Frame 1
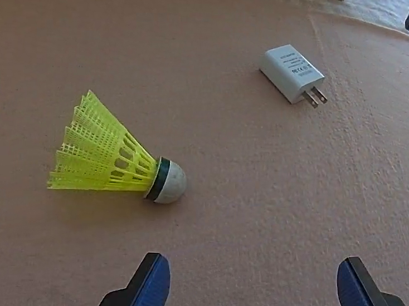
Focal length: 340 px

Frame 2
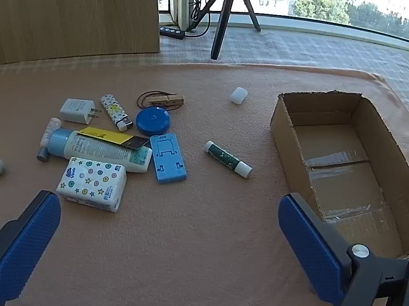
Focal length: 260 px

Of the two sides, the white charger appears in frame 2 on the left.
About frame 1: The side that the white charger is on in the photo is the right.
